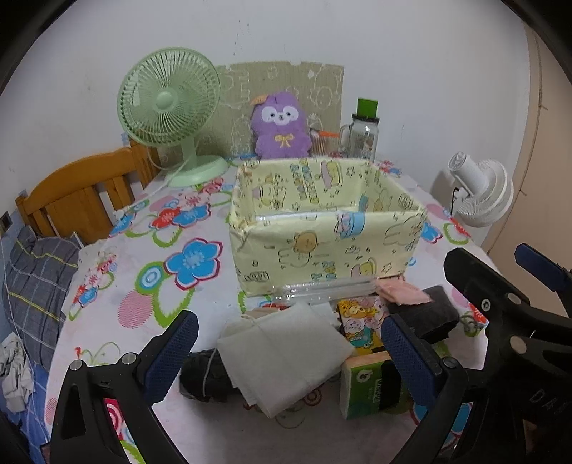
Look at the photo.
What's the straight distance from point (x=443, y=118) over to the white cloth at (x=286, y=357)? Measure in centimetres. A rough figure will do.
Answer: 89
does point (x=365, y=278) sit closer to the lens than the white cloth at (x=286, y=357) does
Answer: Nope.
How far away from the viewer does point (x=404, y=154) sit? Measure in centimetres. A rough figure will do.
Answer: 64
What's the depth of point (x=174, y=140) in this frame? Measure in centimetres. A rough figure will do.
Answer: 37
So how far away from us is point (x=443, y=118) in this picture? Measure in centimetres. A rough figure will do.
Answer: 54
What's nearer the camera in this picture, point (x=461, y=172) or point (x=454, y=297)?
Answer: point (x=454, y=297)
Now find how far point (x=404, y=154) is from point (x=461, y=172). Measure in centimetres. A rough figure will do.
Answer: 22
